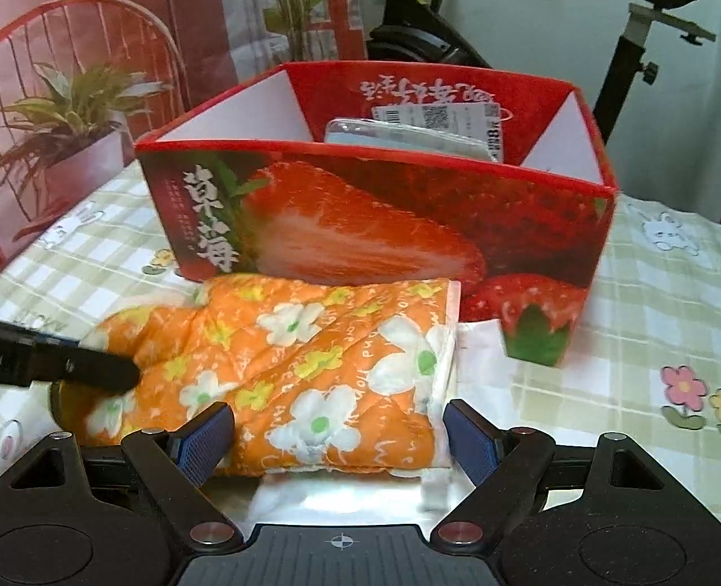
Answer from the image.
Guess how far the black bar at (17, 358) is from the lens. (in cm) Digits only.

11.5

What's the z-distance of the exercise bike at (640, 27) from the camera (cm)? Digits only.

61.0

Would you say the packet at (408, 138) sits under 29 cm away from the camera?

No.

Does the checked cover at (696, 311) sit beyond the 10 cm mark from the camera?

Yes.

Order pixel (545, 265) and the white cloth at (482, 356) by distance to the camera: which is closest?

pixel (545, 265)

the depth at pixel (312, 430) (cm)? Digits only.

14.2

